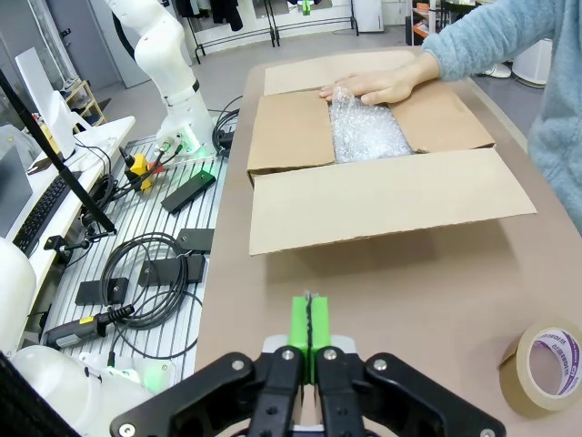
Looking at this photo, what's the depth of the surface at (x=283, y=47)? Answer in cm.
=> The surface at (x=283, y=47) sits about 359.0 centimetres away.
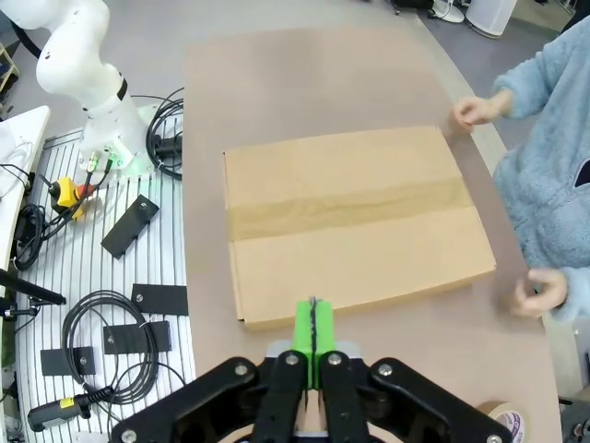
Looking at this photo, what's the depth of the surface at (x=55, y=122)? Answer in cm.
=> The surface at (x=55, y=122) sits about 179.2 centimetres away.
